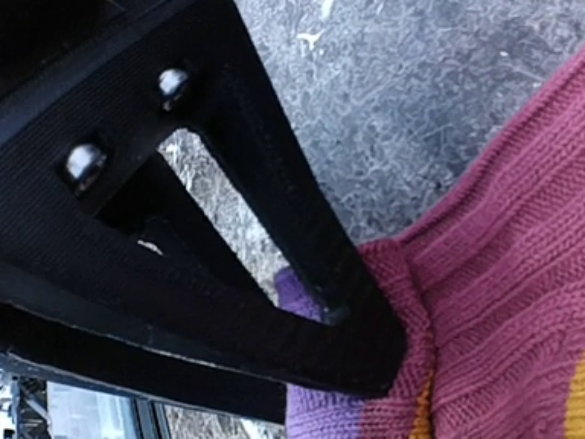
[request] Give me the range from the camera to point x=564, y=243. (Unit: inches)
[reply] about 2.8 inches
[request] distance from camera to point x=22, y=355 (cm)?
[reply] about 9.0 centimeters
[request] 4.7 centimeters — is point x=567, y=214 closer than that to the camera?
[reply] no
